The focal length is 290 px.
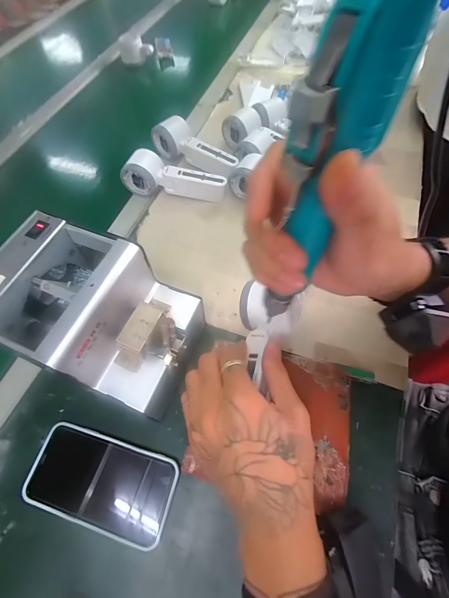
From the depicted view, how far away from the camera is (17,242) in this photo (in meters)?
0.263

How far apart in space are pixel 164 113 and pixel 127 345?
1.165m

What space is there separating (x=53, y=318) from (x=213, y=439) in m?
0.223

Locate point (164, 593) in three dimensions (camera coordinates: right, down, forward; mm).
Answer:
(-53, 253, 265)

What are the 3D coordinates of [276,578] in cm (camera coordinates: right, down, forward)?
(3.1, 17.4, 19.4)

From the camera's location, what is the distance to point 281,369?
0.262 metres

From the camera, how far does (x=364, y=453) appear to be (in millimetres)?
314

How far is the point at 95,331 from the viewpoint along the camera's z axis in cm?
24.1

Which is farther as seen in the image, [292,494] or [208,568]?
[208,568]

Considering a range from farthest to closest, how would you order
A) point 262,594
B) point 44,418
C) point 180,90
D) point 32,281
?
point 180,90, point 44,418, point 32,281, point 262,594

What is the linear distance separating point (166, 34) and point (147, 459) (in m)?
1.164

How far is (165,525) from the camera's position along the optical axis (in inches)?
11.27

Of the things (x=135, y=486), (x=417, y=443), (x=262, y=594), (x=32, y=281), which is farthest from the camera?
(x=417, y=443)

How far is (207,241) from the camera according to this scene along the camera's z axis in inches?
17.12

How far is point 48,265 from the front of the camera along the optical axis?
27.9 cm

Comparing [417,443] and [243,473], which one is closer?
[243,473]

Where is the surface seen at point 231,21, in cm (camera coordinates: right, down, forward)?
(1.8, -89.3, 90.4)

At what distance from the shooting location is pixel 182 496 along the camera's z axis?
0.991 feet

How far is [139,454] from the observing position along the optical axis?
1.018ft

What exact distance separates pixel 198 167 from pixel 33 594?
0.558 m

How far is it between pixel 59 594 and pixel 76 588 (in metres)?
0.015

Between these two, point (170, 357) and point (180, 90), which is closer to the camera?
point (170, 357)

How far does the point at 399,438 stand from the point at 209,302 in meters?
0.258
